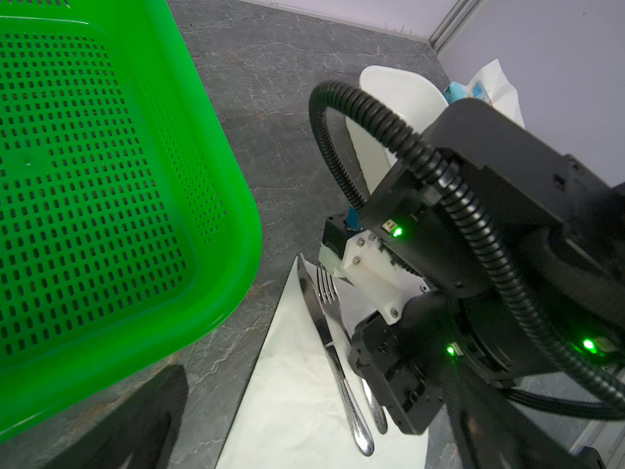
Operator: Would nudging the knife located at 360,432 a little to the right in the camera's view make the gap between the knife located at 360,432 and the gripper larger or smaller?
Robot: larger
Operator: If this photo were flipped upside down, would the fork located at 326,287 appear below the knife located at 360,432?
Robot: yes
